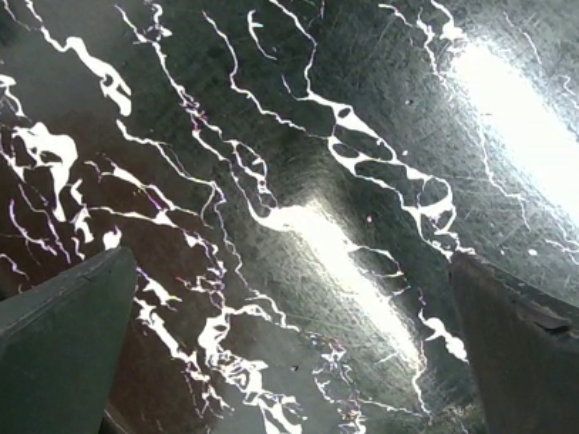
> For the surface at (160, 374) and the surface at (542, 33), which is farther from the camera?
The surface at (160, 374)
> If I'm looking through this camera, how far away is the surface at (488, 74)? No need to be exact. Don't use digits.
Two hundred seventy-one millimetres
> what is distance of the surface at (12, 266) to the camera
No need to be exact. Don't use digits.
Three hundred thirty-two millimetres
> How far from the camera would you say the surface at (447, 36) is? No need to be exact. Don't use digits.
Two hundred seventy-one millimetres
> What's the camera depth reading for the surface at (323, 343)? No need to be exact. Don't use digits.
Three hundred eleven millimetres
